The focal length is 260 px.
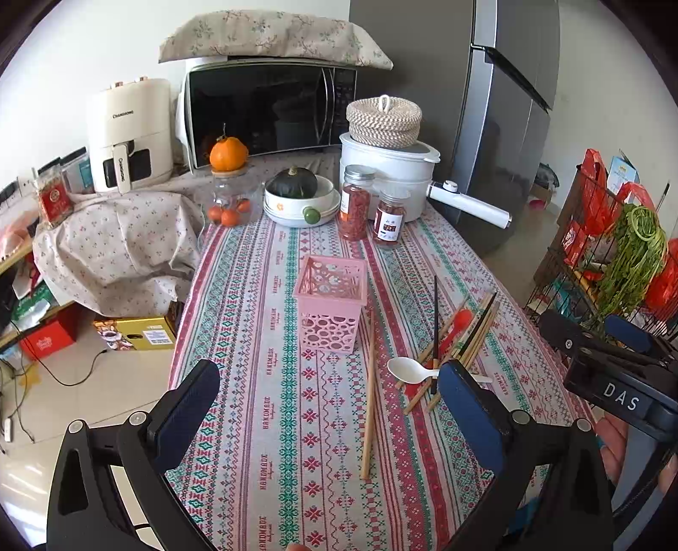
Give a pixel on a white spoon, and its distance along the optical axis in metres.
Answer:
(409,370), 0.302 metres

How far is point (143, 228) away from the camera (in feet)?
1.612

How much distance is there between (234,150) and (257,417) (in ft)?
1.556

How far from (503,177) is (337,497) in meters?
1.040

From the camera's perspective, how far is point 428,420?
0.263m

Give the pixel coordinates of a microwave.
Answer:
(270, 110)

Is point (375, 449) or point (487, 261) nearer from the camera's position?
point (375, 449)

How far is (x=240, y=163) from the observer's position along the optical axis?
1.582 feet

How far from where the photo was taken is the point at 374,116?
17.29 inches

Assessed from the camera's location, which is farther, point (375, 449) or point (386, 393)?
point (386, 393)

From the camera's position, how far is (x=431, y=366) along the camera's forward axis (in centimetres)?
31.9

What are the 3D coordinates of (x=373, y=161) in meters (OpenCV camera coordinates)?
(0.072, -0.237, 0.503)

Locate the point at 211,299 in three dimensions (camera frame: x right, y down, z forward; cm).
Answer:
(-20.4, 3.7, 38.1)

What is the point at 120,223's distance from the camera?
0.452 meters

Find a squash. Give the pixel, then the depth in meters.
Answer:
(291,184), 0.518 meters

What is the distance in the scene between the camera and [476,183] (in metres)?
0.677

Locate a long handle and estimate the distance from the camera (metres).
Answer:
[474,204], 0.533 metres

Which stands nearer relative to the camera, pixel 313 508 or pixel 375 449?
pixel 313 508

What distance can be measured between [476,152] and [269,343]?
27.00 inches

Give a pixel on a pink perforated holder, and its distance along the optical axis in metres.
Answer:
(332, 308), 0.281 metres

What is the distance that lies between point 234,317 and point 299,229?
0.867ft

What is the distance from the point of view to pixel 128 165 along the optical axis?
40.2 cm
